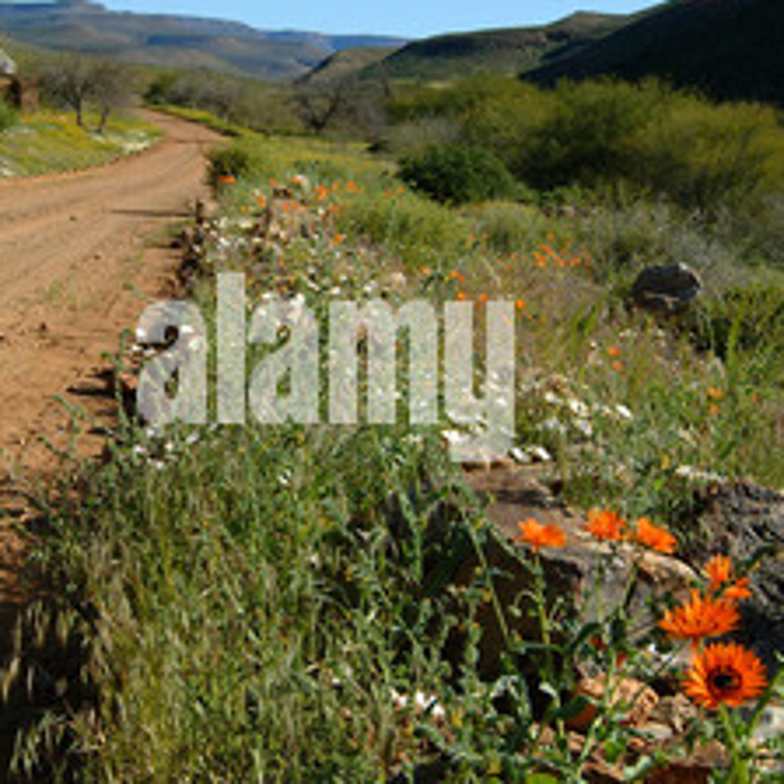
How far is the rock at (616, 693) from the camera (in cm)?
269.1
